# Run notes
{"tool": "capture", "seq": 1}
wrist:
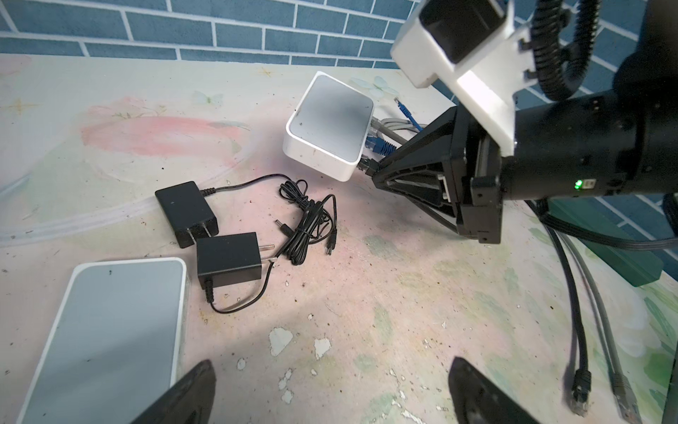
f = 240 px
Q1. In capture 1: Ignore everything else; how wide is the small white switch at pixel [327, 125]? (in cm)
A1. 7.0

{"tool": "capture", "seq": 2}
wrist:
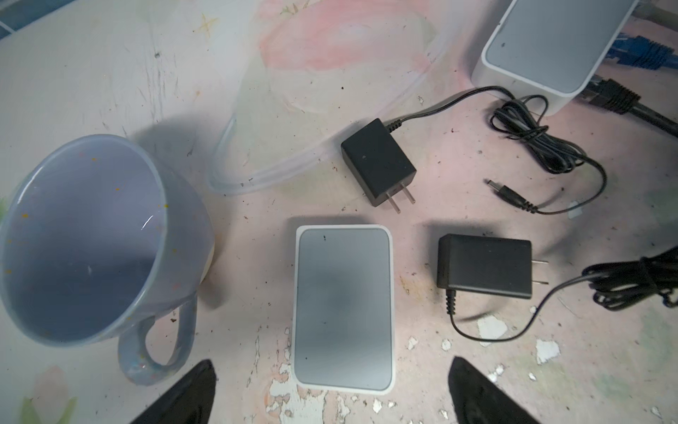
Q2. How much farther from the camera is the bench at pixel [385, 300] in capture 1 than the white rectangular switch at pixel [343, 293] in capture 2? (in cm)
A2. 7.4

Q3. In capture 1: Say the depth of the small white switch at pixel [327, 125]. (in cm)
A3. 22.1

